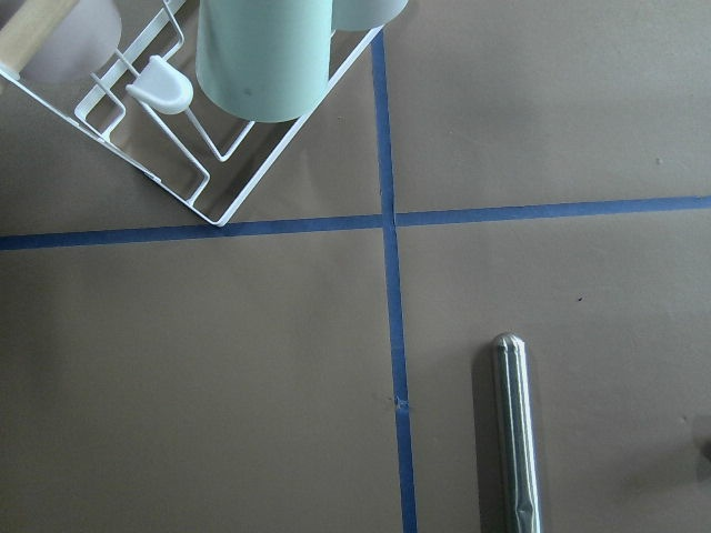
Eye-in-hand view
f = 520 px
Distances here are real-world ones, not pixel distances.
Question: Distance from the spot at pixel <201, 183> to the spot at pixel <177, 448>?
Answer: 18.9 cm

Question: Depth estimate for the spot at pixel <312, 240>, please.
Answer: 37.7 cm

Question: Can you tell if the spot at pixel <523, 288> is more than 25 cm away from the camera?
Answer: yep

